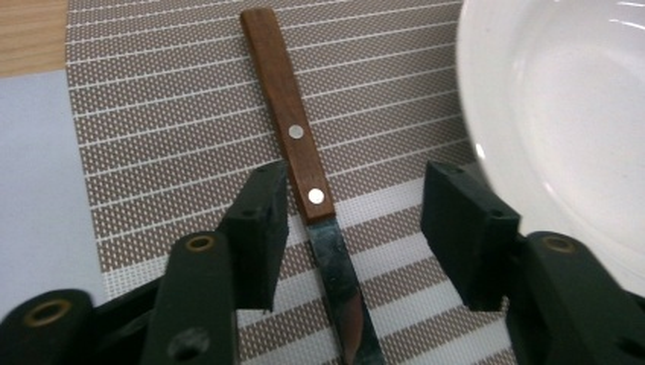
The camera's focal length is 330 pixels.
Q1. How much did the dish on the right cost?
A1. I can't tell what the dish cost from a photo.

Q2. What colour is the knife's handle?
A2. The knife's handle is brown.

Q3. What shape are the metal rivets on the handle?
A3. The rivets are round.

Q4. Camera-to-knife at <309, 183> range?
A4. The camera is 13.2 cm from the knife at <309, 183>.

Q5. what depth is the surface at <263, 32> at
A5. Its depth is about 14.5 cm.

